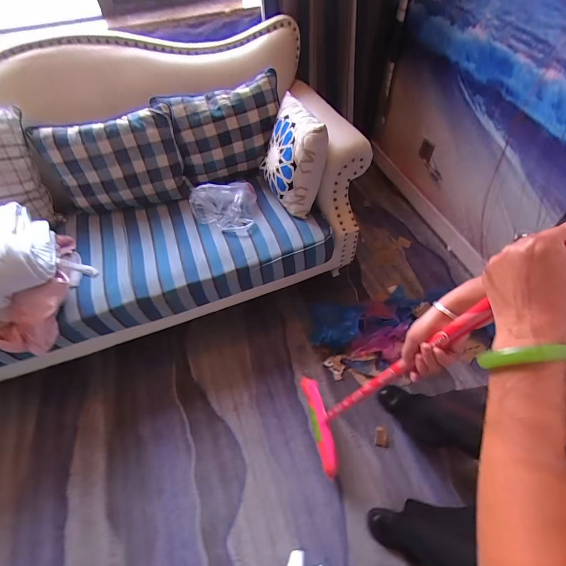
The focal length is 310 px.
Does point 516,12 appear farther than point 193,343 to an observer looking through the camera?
No

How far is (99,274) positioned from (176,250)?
0.27 metres

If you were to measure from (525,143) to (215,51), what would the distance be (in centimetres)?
120.4

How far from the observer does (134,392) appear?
1209 millimetres

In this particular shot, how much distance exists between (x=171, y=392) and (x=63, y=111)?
3.999ft

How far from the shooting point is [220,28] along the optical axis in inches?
51.31

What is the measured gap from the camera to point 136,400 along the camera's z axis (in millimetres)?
1199

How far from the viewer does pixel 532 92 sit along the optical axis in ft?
3.42

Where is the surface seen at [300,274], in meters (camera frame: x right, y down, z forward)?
(0.075, -0.032, 1.319)

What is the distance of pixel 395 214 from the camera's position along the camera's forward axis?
172.1 cm

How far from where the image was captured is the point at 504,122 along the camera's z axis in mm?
1183

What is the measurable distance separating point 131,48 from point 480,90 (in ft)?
4.21

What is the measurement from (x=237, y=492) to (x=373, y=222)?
1396 millimetres

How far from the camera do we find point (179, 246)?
1.22 metres

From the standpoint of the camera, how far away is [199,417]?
3.974 ft

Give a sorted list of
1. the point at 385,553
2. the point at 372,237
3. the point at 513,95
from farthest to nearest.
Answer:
the point at 372,237, the point at 513,95, the point at 385,553

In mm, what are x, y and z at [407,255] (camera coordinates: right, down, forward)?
(653, -140, 1619)

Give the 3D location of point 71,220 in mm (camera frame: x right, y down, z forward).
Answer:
(-813, -238, 1253)

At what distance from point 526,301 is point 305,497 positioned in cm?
106.4

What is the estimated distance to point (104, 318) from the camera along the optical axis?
1095 millimetres

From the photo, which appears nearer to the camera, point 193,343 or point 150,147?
point 150,147

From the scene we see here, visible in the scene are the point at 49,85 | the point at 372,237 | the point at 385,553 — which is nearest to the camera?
the point at 385,553
